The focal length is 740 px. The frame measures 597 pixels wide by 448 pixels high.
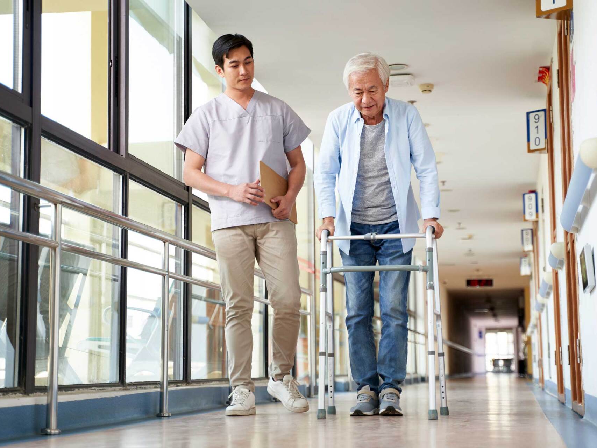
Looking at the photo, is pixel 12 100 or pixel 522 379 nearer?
pixel 12 100

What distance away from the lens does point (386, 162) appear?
2580mm

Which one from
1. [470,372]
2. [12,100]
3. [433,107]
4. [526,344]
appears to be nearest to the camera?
[12,100]

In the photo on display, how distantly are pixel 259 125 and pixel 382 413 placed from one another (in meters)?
1.10

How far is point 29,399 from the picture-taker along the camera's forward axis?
209cm

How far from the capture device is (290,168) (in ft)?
9.43

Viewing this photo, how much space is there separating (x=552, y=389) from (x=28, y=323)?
16.7ft

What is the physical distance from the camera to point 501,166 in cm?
808

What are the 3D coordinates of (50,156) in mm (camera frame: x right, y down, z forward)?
(-934, -255, 2776)

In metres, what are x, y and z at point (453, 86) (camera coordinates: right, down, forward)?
(1.17, -1.04, 5.57)

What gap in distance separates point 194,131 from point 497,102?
3877 mm

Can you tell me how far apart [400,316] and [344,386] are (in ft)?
18.0

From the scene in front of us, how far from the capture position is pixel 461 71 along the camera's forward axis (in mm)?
5256

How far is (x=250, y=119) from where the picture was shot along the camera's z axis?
2694 millimetres

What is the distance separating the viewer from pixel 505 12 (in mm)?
4276

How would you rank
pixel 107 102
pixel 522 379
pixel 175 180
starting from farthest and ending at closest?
pixel 522 379 → pixel 175 180 → pixel 107 102

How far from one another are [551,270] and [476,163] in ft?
7.14

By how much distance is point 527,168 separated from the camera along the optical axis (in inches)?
321

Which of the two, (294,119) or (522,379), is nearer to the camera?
(294,119)

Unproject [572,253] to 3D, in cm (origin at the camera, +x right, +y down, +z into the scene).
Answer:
(127, 14, 342)

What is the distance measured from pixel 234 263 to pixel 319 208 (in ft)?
1.31

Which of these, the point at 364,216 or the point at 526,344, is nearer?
the point at 364,216

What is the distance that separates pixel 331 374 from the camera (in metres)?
2.49
